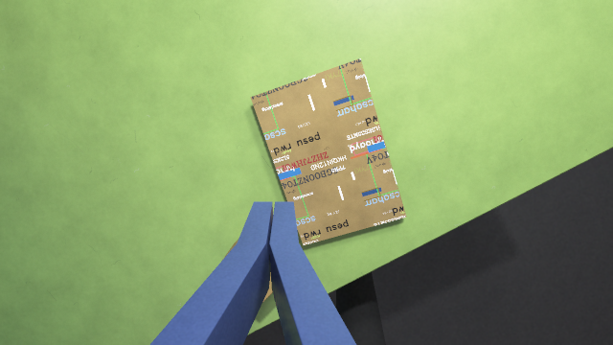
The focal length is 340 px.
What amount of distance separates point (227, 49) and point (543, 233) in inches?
46.98

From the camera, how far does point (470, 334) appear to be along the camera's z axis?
1235 millimetres

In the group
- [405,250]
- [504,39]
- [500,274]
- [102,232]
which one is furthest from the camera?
[500,274]

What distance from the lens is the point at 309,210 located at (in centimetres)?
41.2

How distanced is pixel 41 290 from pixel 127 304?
5.02 inches

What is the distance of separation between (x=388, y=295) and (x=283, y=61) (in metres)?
1.061

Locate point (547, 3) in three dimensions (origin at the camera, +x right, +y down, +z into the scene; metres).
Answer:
(0.250, -0.175, 0.356)

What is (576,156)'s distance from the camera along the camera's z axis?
0.387m

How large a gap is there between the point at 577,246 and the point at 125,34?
1385 mm

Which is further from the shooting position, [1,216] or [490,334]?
[490,334]

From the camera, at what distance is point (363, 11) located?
37.3 cm

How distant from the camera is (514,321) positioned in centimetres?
120.9

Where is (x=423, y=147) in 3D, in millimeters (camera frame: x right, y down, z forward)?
(136, -29, 399)

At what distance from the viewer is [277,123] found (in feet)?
1.288

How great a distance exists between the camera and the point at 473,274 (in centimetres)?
118.5

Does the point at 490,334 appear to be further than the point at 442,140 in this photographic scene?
Yes

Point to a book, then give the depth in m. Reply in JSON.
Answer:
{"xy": [330, 152], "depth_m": 0.395}

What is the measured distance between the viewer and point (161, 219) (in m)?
0.448
